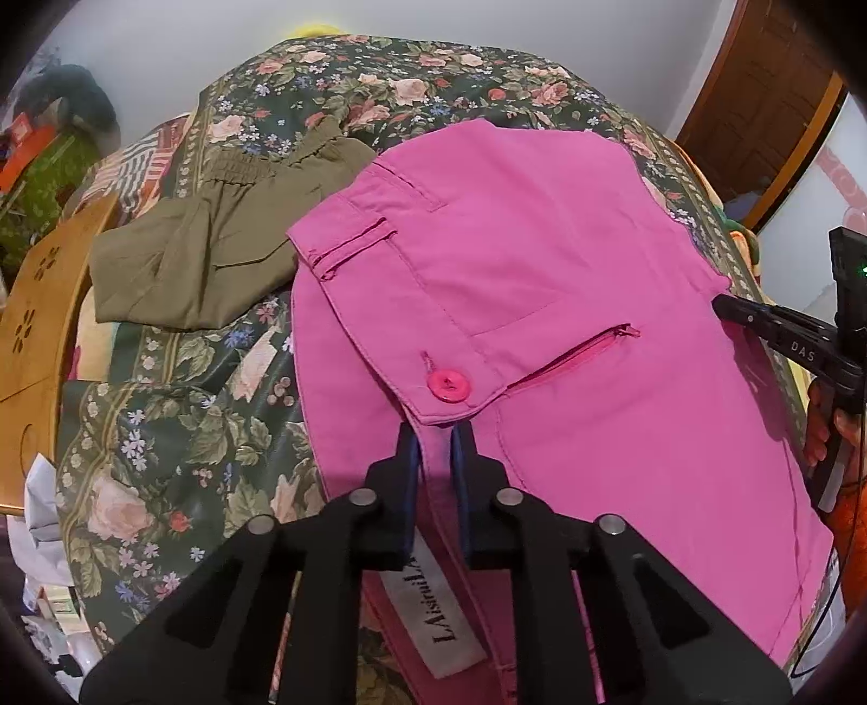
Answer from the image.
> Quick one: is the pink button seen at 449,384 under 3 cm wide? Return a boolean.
true
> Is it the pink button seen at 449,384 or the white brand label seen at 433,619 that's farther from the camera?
the pink button
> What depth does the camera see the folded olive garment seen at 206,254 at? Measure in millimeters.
approximately 247 mm
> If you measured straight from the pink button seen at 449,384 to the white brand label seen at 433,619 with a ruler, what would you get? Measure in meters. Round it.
approximately 0.09 m
